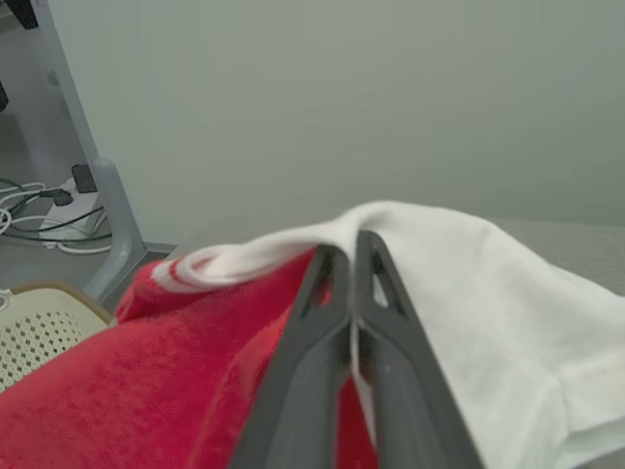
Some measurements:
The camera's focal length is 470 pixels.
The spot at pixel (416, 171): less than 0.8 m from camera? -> yes
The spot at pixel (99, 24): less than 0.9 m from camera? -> yes
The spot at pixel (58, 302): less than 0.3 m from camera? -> no
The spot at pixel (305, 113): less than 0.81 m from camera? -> yes
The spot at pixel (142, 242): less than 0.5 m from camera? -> no
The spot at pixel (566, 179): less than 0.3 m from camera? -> no
